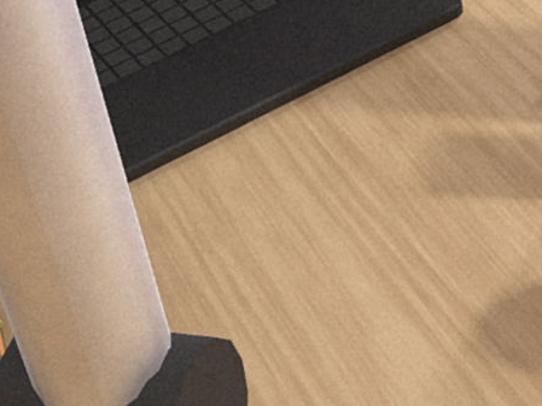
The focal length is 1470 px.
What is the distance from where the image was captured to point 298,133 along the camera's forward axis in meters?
0.982

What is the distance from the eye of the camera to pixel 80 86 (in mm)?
493

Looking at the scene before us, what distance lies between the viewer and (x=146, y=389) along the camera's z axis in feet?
1.837

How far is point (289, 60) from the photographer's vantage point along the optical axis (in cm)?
102.7

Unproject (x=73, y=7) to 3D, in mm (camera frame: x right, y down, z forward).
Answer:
(-66, -65, 485)

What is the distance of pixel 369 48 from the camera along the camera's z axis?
101.9cm

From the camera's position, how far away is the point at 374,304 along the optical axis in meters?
0.848

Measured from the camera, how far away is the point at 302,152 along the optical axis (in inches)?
38.03

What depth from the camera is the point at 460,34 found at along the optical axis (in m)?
1.029

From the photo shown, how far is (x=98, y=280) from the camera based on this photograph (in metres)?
0.526
